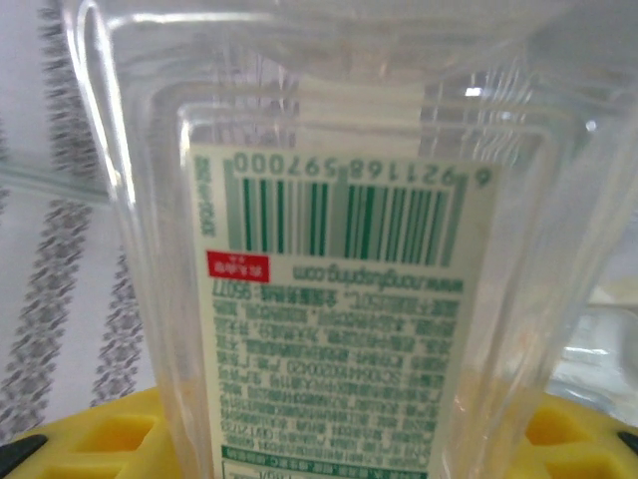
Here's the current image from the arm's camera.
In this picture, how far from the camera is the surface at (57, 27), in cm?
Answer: 41.6 centimeters.
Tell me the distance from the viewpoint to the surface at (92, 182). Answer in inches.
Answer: 29.9 inches.
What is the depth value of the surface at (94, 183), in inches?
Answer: 29.9 inches.
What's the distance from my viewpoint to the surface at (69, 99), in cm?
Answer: 52.9 centimeters.
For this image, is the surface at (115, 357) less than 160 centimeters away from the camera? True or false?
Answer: True.
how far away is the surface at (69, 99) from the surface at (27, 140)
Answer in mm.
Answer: 166 millimeters.
